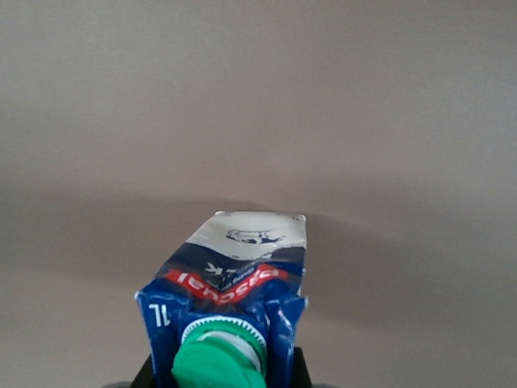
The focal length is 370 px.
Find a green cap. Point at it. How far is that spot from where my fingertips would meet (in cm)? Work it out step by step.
Where the fingertips would meet: at (230, 367), depth ~ 16.4 cm
Green cap: at (219, 362), depth ~ 12.3 cm
Forward = object depth - fingertip depth = 12.3 - 16.4 = -4.1 cm
Right of the fingertips ~ -0.1 cm
Down from the fingertips ~ -1.6 cm
Straight-line distance = sqrt(forward**2 + right**2 + down**2) = sqrt((-4.1)**2 + (-0.1)**2 + (-1.6)**2) = 4.4 cm
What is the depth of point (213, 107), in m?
0.322
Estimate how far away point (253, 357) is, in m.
0.126
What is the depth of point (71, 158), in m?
0.340
